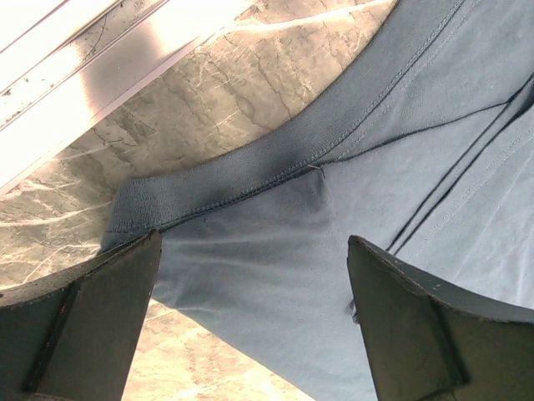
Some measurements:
Quick one: fingertip distance to the blue-grey cloth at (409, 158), in mm? 107
